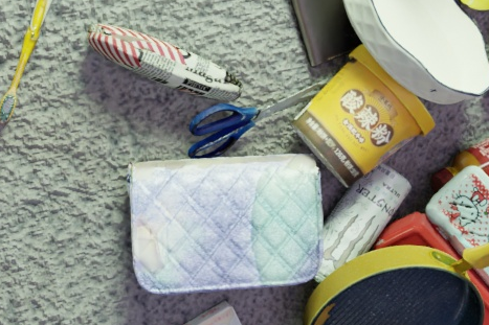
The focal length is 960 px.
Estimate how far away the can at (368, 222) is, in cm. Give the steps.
Edges: (394, 169), (316, 281)
True size: about 14.9 cm
Size in the image = sqrt((394 - 316)^2 + (281 - 169)^2) = 136 px
Depth = focal length * true size / size in the image = 960 * 14.9 / 136 = 105.2 cm
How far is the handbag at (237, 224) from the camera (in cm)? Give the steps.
Edges: (130, 224), (323, 224)
True size: about 19.6 cm
Size in the image = 323 - 130 = 193 px
Depth = focal length * true size / size in the image = 960 * 19.6 / 193 = 97.5 cm
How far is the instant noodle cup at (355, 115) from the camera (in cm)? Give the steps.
Edges: (402, 86), (323, 165)
True size: about 11.8 cm
Size in the image = sqrt((402 - 323)^2 + (165 - 86)^2) = 112 px
Depth = focal length * true size / size in the image = 960 * 11.8 / 112 = 101.1 cm
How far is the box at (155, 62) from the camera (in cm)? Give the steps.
Edges: (87, 33), (240, 93)
True size: about 16.4 cm
Size in the image = sqrt((240 - 87)^2 + (93 - 33)^2) = 164 px
Depth = focal length * true size / size in the image = 960 * 16.4 / 164 = 96.0 cm
